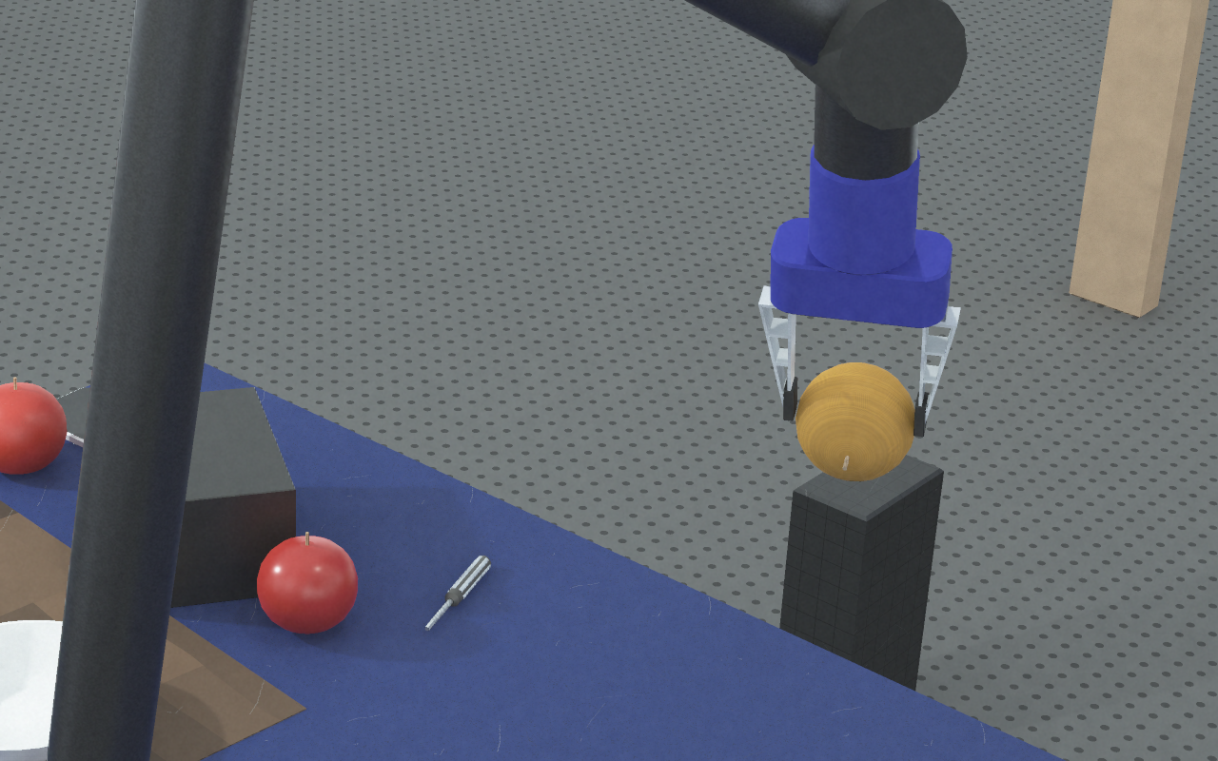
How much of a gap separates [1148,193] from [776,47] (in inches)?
117.05

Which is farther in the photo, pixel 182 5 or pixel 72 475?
pixel 72 475

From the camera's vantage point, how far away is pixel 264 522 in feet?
6.013

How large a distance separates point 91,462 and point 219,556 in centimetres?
57.1

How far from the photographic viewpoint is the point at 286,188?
177.77 inches

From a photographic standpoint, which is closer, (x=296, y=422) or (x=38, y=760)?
(x=38, y=760)

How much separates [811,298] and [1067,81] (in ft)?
13.228

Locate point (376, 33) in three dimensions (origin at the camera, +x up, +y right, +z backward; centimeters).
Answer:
(74.0, -49.7, -529.5)

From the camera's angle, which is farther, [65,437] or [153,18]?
[65,437]

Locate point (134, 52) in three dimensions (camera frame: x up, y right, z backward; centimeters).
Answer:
(15.7, -22.7, -118.6)

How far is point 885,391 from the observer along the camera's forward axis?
141.7cm

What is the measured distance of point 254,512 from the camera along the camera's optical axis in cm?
182.6

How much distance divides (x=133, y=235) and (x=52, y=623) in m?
0.608

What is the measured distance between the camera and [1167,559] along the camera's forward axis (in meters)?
3.490

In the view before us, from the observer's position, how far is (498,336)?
4.017 m

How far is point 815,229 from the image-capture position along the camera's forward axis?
4.388ft

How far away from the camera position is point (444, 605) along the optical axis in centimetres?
185.1
